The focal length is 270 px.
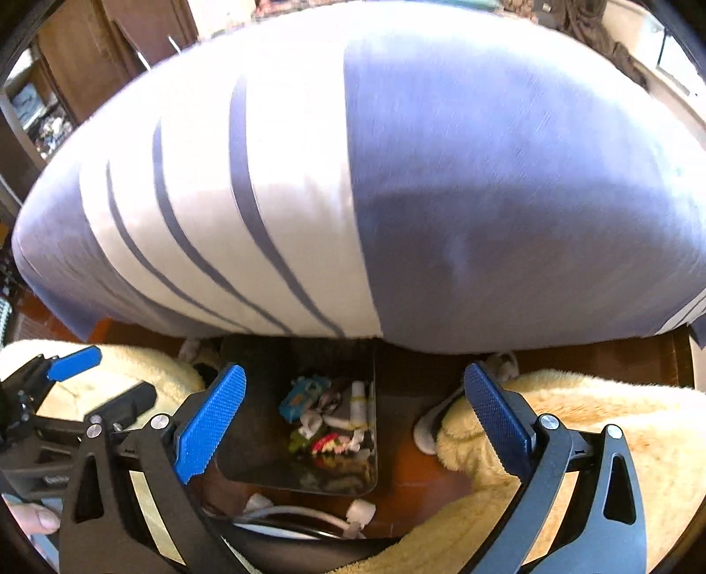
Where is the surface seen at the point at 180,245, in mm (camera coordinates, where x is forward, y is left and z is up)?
(130, 97, 26)

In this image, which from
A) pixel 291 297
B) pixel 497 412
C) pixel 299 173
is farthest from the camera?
pixel 291 297

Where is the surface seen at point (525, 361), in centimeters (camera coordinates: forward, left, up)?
(41.8, -31.9, -13.1)

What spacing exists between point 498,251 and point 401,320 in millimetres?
97

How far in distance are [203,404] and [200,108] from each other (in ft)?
0.421

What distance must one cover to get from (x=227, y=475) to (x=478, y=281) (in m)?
0.330

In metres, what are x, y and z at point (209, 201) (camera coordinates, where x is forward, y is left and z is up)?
(0.109, 0.066, 0.042)

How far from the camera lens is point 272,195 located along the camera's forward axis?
0.104m

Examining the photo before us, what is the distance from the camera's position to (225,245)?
0.419 ft

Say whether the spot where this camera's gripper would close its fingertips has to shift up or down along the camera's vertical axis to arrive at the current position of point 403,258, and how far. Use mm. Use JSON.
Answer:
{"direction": "up", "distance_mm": 51}

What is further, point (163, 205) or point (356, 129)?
point (163, 205)

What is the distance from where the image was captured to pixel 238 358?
34.0cm

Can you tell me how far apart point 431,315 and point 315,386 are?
35.9cm

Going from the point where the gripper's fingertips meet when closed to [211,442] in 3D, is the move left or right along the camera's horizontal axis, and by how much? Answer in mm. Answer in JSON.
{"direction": "left", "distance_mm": 49}

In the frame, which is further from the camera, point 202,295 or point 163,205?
point 202,295

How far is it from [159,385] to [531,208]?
0.451 meters

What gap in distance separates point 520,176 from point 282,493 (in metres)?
0.571

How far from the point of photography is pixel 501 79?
0.249 feet

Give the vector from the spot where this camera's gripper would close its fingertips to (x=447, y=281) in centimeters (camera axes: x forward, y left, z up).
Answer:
(0.1, -4.6, 4.2)

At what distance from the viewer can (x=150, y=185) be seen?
10.7 cm

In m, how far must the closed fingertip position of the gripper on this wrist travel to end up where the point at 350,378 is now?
0.365

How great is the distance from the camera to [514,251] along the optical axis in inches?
4.06

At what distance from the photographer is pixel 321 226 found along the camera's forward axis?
0.111m

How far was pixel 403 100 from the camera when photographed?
83 mm

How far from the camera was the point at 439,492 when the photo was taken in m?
0.372

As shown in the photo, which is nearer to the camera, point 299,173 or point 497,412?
point 497,412

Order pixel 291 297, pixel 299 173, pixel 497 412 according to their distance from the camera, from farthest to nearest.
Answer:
1. pixel 291 297
2. pixel 299 173
3. pixel 497 412
